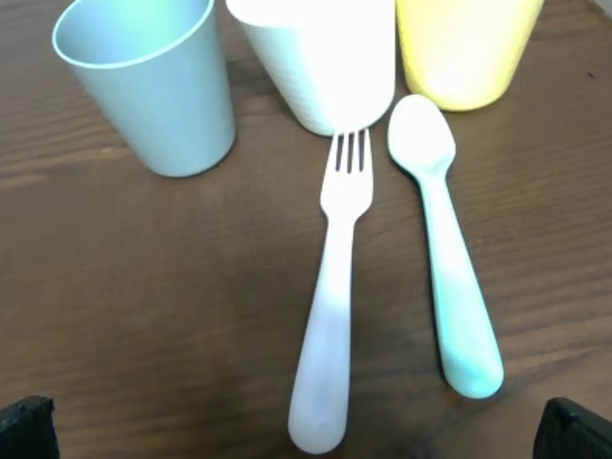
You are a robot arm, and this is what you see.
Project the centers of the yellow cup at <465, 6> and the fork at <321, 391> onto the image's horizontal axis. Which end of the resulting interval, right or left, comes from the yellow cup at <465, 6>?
right
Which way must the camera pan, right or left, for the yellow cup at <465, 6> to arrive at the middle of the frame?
right
